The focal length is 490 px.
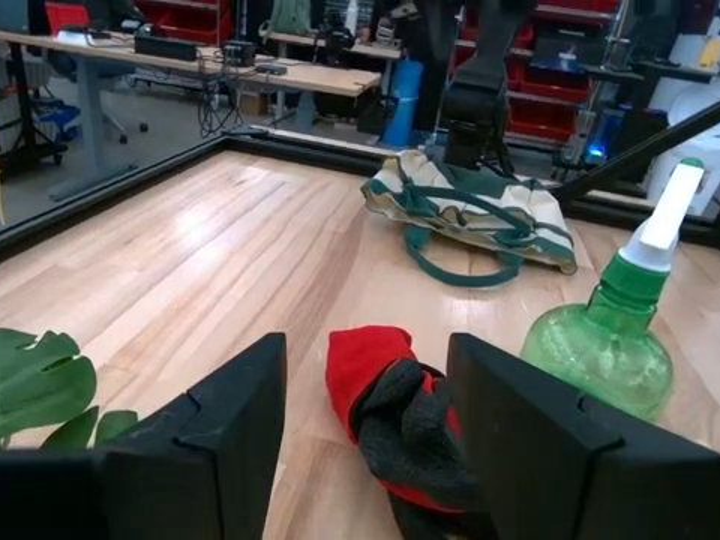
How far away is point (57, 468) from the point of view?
0.034 meters

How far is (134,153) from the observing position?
10.603 feet

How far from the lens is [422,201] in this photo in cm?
51.5

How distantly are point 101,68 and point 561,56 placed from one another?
329.6 centimetres

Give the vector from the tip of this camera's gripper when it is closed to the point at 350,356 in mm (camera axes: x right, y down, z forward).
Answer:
(-9, 32, 186)

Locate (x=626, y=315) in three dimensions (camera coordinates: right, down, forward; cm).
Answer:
(15.2, 2.6, 28.9)

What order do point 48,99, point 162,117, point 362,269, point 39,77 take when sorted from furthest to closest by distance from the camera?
point 162,117 → point 48,99 → point 39,77 → point 362,269

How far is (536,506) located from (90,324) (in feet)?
1.140

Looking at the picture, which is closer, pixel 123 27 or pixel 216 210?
pixel 216 210

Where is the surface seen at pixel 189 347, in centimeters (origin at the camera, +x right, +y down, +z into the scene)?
(-12.1, 5.5, 33.6)

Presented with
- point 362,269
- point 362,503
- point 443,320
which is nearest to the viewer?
point 362,503

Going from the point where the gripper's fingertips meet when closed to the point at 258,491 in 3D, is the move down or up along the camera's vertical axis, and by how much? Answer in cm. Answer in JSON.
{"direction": "down", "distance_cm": 1.7}

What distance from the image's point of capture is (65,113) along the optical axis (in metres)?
3.252

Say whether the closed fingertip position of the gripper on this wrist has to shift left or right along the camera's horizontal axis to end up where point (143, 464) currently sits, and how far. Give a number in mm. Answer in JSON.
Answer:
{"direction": "left", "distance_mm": 21}

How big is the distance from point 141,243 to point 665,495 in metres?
0.474

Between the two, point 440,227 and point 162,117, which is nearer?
point 440,227

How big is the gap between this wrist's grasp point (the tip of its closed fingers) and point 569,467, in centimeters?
5.2

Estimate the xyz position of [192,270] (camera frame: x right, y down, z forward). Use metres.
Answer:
(-0.151, 0.001, 0.428)

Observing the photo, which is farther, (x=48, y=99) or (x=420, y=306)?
(x=48, y=99)

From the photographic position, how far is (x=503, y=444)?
82 millimetres

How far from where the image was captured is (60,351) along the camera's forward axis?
5.20 inches

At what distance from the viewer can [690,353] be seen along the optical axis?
17.18 inches

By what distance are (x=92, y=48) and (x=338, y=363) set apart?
8.229 ft

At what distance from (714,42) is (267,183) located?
395.4 cm

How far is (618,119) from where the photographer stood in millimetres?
3677

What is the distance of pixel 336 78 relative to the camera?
2253 millimetres
